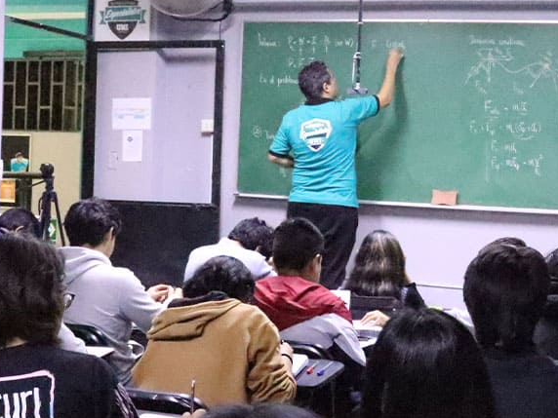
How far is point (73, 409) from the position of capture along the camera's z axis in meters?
1.71

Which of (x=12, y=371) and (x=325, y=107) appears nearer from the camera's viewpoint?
(x=12, y=371)

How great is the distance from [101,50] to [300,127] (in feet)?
5.67

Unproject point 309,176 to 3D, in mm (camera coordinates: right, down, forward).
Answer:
(188, -196, 5597)

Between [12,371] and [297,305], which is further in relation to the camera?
[297,305]

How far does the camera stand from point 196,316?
8.40 feet

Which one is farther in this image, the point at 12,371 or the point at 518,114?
the point at 518,114

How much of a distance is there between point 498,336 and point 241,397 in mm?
826

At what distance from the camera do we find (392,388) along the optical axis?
4.45 feet

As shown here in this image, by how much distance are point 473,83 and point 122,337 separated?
10.2 feet

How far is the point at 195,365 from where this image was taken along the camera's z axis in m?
2.56

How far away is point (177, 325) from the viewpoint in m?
2.57

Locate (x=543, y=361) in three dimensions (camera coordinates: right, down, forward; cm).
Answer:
(56, 32, 191)

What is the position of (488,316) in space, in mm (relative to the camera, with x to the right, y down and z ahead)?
(470, 241, 2052)

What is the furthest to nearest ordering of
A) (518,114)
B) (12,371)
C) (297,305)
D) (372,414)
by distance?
(518,114) → (297,305) → (12,371) → (372,414)

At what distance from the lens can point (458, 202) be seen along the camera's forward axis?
5.63 m

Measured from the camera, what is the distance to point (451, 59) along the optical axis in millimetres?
5581

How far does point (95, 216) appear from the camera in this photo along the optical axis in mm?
3548

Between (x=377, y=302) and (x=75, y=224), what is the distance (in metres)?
1.43

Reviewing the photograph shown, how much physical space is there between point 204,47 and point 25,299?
14.8 ft

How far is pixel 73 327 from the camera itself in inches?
121

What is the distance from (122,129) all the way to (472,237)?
99.3 inches

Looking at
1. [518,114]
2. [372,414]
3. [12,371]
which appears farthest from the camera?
[518,114]
